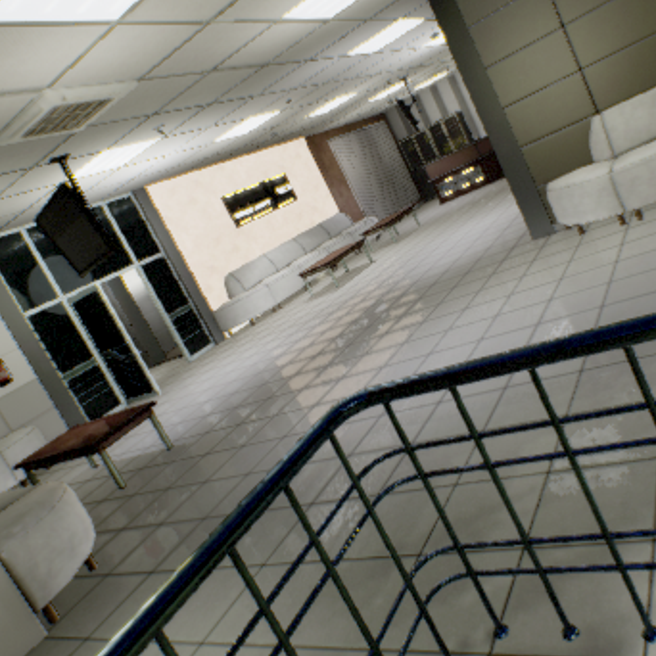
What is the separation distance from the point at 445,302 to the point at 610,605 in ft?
15.9

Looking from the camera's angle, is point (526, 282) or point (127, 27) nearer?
point (127, 27)

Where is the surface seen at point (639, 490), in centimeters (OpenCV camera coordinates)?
(126, 64, 243)

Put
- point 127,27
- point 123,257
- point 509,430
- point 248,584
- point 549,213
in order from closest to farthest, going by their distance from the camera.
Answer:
point 248,584
point 509,430
point 127,27
point 549,213
point 123,257

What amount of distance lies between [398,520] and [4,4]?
347 cm

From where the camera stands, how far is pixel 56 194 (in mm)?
6543

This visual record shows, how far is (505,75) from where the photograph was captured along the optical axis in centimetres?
678

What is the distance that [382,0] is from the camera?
6.74 meters

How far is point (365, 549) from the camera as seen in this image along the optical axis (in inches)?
119

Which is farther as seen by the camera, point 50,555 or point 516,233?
point 516,233

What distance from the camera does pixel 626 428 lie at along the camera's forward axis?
9.35ft

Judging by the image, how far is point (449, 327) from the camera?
5.75m

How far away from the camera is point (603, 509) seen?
2.44m

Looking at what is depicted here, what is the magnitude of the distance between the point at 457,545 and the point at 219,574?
6.24 feet

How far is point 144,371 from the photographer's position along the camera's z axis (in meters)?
9.81

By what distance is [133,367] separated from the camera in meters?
9.98

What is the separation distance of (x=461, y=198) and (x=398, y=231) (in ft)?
6.49

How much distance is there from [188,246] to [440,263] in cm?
555

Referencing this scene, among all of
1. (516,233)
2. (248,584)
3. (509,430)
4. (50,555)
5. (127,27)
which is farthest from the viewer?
(516,233)

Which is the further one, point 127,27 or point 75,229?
point 75,229

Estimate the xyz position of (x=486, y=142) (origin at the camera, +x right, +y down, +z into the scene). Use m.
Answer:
(4.19, -4.91, 15.64)

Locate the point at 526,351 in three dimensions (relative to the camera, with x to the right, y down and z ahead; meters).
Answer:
(0.54, 0.06, 1.63)

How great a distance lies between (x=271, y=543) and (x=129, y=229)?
29.6ft
